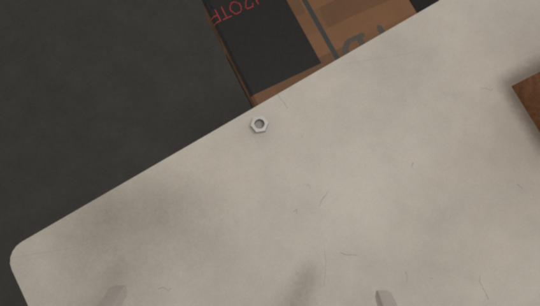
* **the surface at (487, 52) depth estimate:** 22 cm.
* **camera range to the surface at (168, 17):** 92 cm.
* **distance from camera to the nut at (259, 119):** 21 cm.
* **farther target (the surface at (518, 97), the surface at (70, 17)):** The surface at (70, 17).
* **Euclidean the surface at (503, 199)–the nut at (259, 119):** 16 cm.
* **the surface at (503, 199) z-depth:** 21 cm.
* **depth to the surface at (456, 250):** 20 cm.
* **camera-to-surface at (296, 41) distance:** 22 cm.
